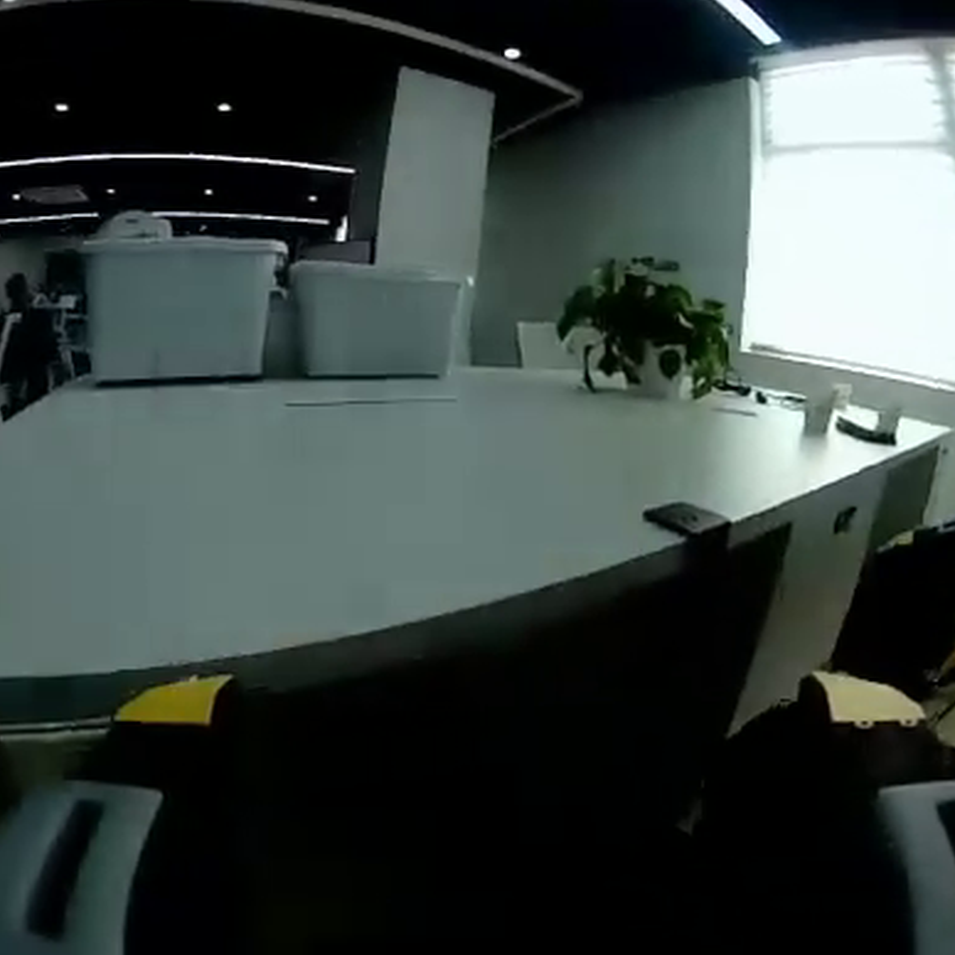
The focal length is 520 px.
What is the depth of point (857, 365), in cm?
205.0
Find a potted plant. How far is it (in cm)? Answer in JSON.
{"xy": [660, 338], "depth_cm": 112.1}
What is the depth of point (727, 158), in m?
2.529
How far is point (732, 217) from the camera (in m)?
2.558
